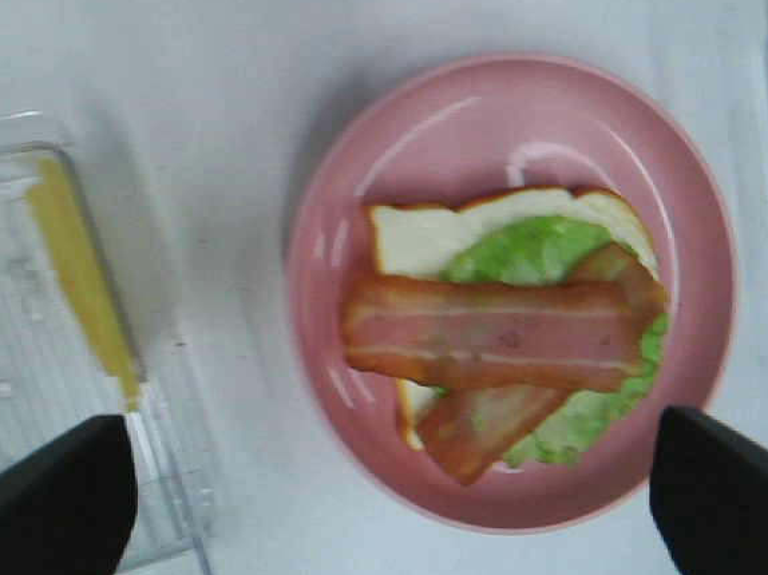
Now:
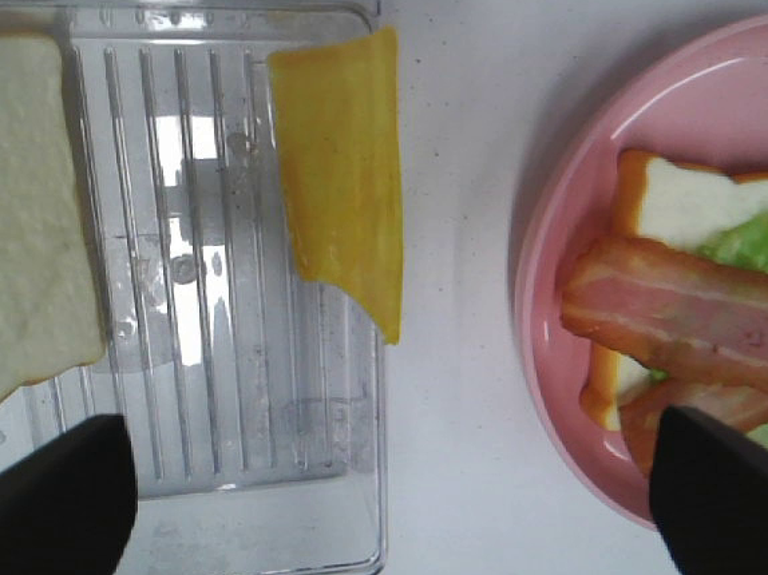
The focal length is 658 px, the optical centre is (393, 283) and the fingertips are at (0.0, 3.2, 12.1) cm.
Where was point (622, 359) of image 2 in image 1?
[406, 383]
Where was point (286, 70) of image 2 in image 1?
[41, 200]
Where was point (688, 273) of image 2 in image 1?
[432, 297]
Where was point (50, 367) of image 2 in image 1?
out of view
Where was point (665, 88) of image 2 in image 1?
[387, 143]
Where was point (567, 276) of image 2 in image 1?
[342, 321]
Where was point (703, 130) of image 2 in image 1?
[429, 173]
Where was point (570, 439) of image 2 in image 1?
[388, 468]
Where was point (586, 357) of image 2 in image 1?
[389, 388]
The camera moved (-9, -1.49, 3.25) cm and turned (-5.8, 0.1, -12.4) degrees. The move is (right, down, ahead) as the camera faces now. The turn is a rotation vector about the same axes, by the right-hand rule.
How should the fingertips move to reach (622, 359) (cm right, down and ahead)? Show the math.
Same point in image 1: (406, 383)
Lens distortion: small
With the camera's turn undone = (406, 383) rotated by (5.8, -0.1, 12.4) degrees = (390, 316)
Parallax in x = 390 - 622 = -232 px
Pixels from centre = 390 - 393 = -3 px
Depth = (focal length · move right - pixels from centre · move ahead) / parallax = (658 · (-9) - (-3) · 3.25) / (-232) = (-5922 - (-9.75)) / (-232) = -5912.25 / (-232) = 25.5 cm
Right of the camera = (x - centre x) · depth / focal length = (622 - 393) · 25.5 / 658 = 8.9 cm
Down from the camera = (y - centre y) · depth / focal length = (359 - 283) · 25.5 / 658 = 2.9 cm
From the fingertips = (right, down, depth) - fingertips = (8.9, 2.9, 25.5) - (0.0, 3.2, 12.1) = (8.9, -0.3, 13.4) cm
Between the fingers? no
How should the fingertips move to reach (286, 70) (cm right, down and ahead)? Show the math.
Same point in image 1: (41, 200)
Lens distortion: small
With the camera's turn undone = (41, 200) rotated by (5.8, -0.1, 12.4) degrees = (65, 55)
Parallax in x = 65 - 286 = -221 px
Pixels from centre = 65 - 393 = -328 px
Depth = (focal length · move right - pixels from centre · move ahead) / parallax = (658 · (-9) - (-328) · 3.25) / (-221) = (-5922 - (-1066)) / (-221) = -4856 / (-221) = 22.0 cm
Right of the camera = (x - centre x) · depth / focal length = (286 - 393) · 22.0 / 658 = -3.6 cm
Down from the camera = (y - centre y) · depth / focal length = (70 - 283) · 22.0 / 658 = -7.1 cm
From the fingertips = (right, down, depth) - fingertips = (-3.6, -7.1, 22.0) - (0.0, 3.2, 12.1) = (-3.6, -10.3, 9.9) cm
Between the fingers? no
